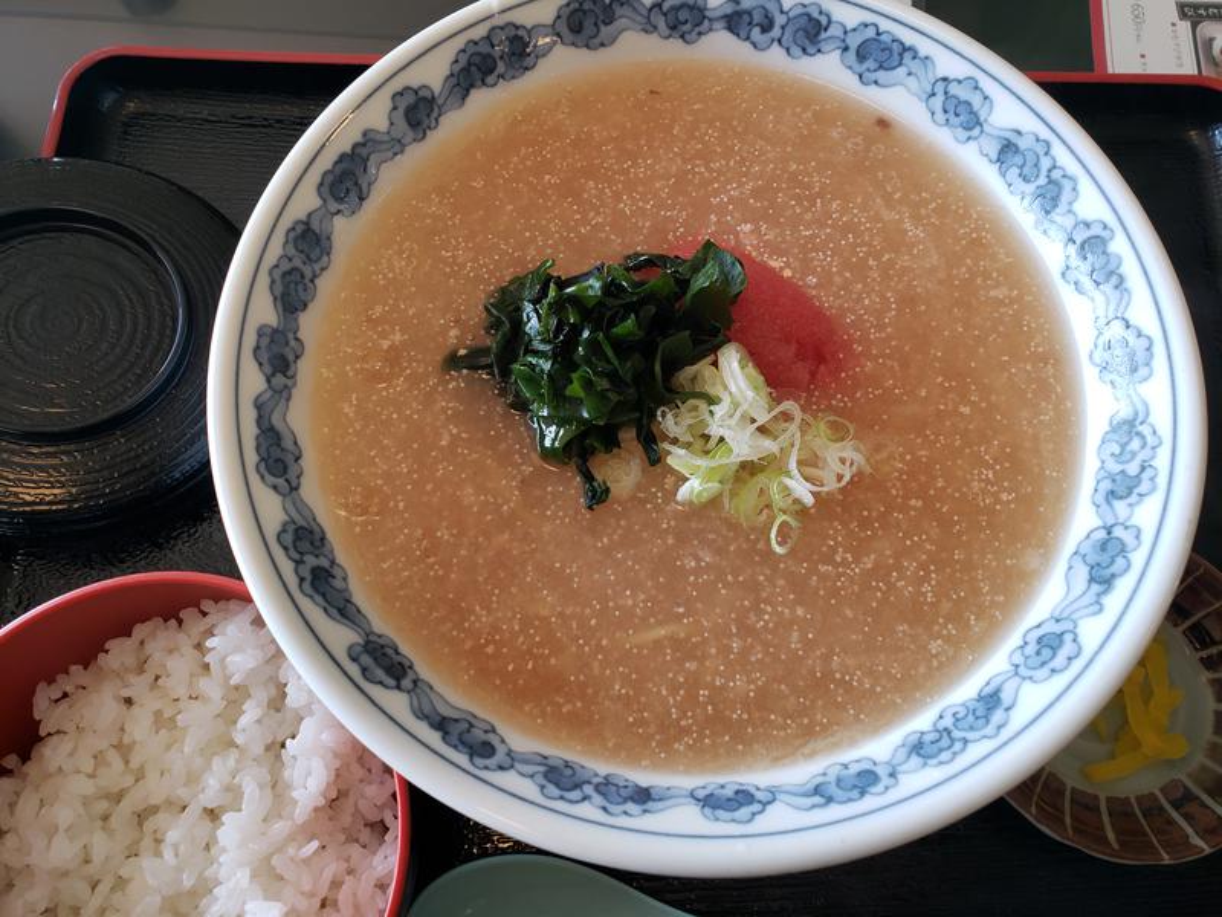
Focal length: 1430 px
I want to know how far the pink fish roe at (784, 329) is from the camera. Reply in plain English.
I'd say 328 mm.
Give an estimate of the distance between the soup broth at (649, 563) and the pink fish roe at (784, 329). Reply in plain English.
Somewhere around 64 mm.
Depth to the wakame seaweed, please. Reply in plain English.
307 mm or so.
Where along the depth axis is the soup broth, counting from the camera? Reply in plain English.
It's roughly 309 mm from the lens.
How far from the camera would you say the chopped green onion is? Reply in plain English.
About 306 mm from the camera.
